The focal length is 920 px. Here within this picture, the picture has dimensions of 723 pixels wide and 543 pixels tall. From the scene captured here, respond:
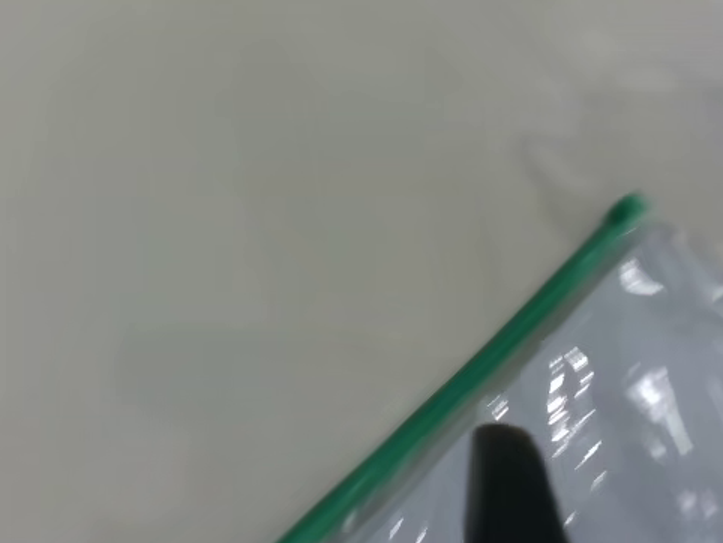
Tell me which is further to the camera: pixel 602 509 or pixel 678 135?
pixel 678 135

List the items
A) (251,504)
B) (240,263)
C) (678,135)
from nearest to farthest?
(251,504) → (240,263) → (678,135)

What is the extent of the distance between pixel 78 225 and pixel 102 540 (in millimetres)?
143

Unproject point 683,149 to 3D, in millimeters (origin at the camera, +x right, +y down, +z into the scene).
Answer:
(156, -59, 453)

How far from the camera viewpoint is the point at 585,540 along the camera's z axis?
12.14 inches

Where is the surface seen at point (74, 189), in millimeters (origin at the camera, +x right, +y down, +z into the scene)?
(-123, -35, 392)

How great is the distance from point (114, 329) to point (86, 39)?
19.0cm

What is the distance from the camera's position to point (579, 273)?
0.385 metres

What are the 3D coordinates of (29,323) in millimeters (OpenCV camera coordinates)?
(-124, 19, 340)

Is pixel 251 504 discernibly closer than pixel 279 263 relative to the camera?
Yes

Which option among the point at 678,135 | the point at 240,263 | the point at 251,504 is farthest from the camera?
the point at 678,135

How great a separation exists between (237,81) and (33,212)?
0.420 ft

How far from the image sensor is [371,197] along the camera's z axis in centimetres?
41.2

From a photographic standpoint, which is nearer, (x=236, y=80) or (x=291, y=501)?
(x=291, y=501)

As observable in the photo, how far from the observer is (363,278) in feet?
1.240

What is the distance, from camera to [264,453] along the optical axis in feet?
1.036

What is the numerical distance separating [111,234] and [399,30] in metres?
0.210

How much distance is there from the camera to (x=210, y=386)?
0.332 m

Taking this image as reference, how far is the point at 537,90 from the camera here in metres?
0.479

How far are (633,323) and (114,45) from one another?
0.285m

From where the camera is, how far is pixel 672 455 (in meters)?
0.335

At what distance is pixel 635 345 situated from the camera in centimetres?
36.4

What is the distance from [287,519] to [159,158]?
0.186 meters
